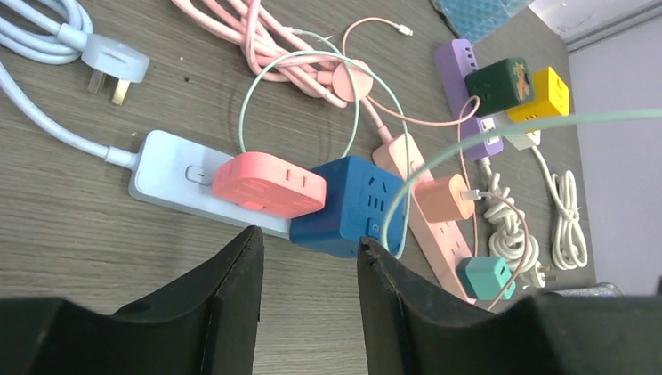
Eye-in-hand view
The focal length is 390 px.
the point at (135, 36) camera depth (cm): 27
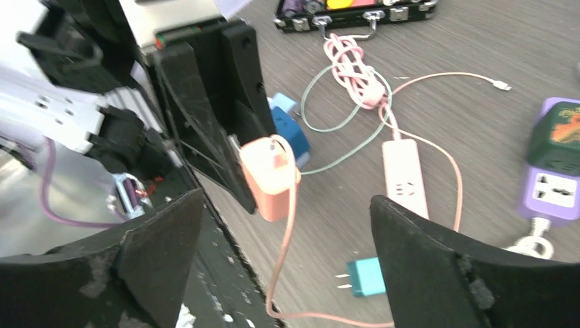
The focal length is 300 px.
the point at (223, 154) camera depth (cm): 20
